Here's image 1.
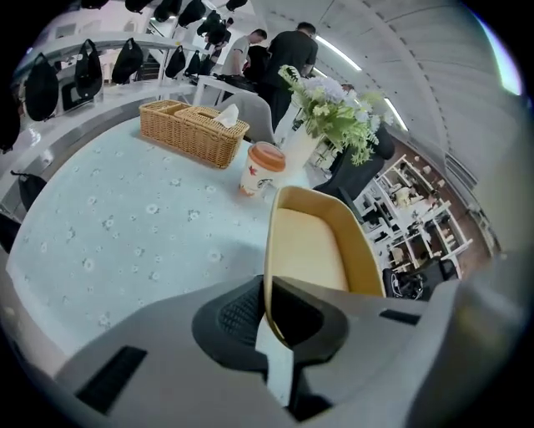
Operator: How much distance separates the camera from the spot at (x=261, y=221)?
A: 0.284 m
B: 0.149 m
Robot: A
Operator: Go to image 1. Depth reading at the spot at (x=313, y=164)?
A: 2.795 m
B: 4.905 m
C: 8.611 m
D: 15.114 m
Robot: A
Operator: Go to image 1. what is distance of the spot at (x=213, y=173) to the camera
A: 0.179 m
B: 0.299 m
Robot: B
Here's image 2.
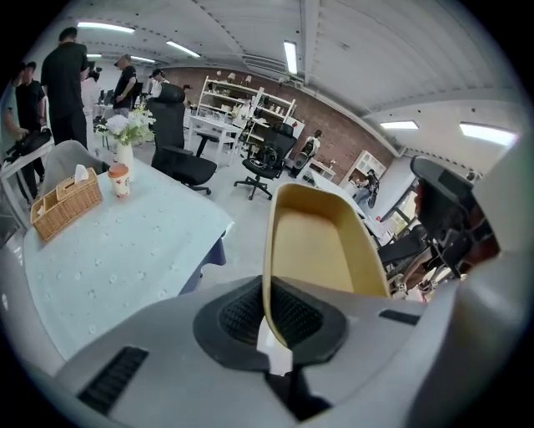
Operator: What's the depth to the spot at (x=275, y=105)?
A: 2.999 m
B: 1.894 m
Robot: A
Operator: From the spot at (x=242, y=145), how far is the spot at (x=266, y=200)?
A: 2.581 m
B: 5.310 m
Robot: A
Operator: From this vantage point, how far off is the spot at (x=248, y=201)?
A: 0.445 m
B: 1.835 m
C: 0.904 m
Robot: B
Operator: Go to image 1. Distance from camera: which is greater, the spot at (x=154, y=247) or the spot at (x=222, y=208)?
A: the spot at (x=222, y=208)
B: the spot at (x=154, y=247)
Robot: A
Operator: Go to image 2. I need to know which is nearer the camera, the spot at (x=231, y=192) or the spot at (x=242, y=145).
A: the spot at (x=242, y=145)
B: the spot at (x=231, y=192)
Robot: B
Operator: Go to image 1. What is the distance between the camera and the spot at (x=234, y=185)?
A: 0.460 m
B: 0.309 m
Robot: B
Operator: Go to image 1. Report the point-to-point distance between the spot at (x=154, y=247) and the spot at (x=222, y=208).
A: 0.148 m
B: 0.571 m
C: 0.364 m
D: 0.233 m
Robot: A
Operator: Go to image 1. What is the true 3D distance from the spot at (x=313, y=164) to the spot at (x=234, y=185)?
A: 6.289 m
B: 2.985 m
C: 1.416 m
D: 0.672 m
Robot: B
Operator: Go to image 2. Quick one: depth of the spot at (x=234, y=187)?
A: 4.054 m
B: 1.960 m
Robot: B
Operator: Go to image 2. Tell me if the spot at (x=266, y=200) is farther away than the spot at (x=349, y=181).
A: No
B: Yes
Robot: A
